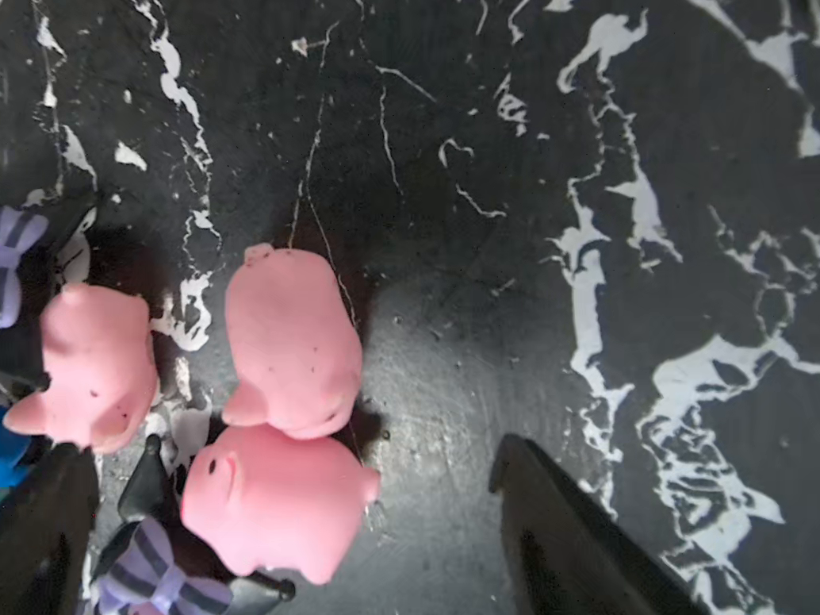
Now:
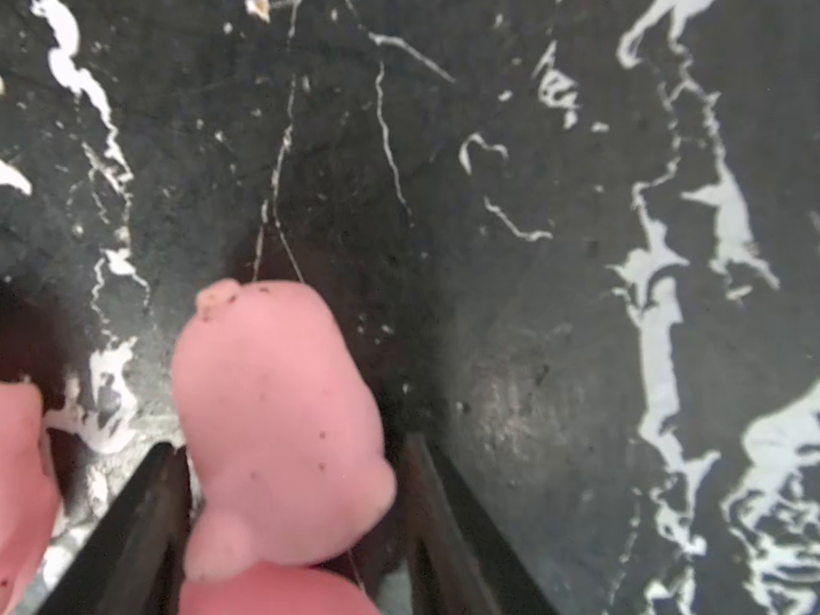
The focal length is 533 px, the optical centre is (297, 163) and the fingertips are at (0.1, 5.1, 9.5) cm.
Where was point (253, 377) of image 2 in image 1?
[275, 307]
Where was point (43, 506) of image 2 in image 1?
[147, 376]
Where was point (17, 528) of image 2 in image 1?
[132, 384]
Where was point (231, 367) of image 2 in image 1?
[262, 299]
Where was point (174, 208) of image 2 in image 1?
[239, 183]
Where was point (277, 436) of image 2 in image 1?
[286, 346]
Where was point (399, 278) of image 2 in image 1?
[393, 239]
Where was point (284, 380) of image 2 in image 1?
[294, 311]
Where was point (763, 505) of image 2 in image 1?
[668, 428]
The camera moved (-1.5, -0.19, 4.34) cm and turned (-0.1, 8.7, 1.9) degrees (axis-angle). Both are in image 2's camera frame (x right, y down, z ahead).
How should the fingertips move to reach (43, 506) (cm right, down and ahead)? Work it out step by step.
Match in image 1: (147, 376)
Lens distortion: small
Without the rotation = (147, 376) rotated by (0.1, -8.7, -1.9) degrees = (63, 393)
Shift in y = 393 - 506 = -113 px
Pixels from centre = 393 - 163 = 230 px
Depth = (focal length * move down - pixels from centre * move ahead) / shift = (533 * (-0.19) - 230 * 4.34) / (-113) = (-101.27 - 998.2) / (-113) = -1099.47 / (-113) = 9.7 cm
Right of the camera ≈ -4.6 cm
Down from the camera ≈ 5.8 cm
Offset = (right, down, depth) - fingertips = (-4.6, 5.8, 9.7) - (0.1, 5.1, 9.5) = (-4.7, 0.7, 0.2) cm
Is that point where the fingertips would close? maybe
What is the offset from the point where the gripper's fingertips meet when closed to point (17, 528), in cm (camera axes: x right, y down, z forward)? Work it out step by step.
Match in image 1: (132, 384)
Lens distortion: small
Without the rotation = (132, 384) rotated by (0.1, -8.7, -1.9) degrees = (46, 403)
Shift in y = 403 - 528 = -125 px
Pixels from centre = 403 - 163 = 240 px
Depth = (focal length * move down - pixels from centre * move ahead) / shift = (533 * (-0.19) - 240 * 4.34) / (-125) = (-101.27 - 1041.6) / (-125) = -1142.87 / (-125) = 9.1 cm
Right of the camera ≈ -4.8 cm
Down from the camera ≈ 5.8 cm
Offset = (right, down, depth) - fingertips = (-4.8, 5.8, 9.1) - (0.1, 5.1, 9.5) = (-4.9, 0.7, -0.4) cm
Is that point where the fingertips would close? maybe
